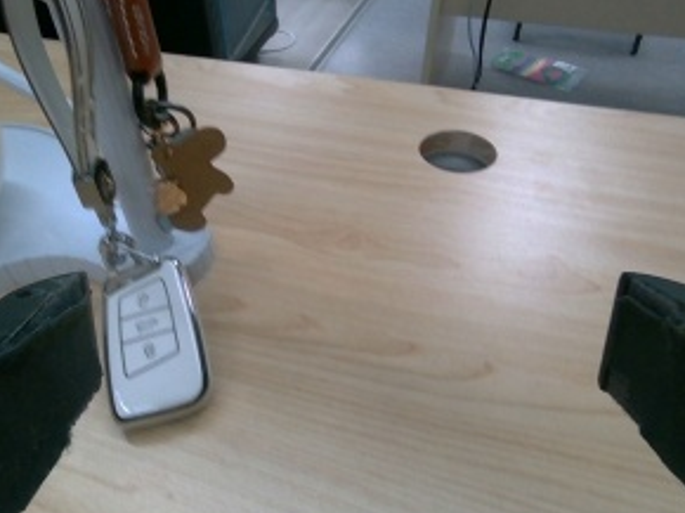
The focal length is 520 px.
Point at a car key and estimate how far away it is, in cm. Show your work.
Position in the image: (154, 353)
Endpoints: (137, 266), (166, 419)
Size in the image = sqrt((166 - 137)^2 + (419 - 266)^2) = 156 px
Physical size: about 6.6 cm
Distance from the camera = focal length * physical size / size in the image = 520 * 6.6 / 156 = 22.0 cm
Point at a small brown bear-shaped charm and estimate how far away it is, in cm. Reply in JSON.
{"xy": [183, 154], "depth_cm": 23.0}
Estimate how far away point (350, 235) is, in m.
0.282
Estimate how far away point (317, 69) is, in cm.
179.4
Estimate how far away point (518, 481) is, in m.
0.186
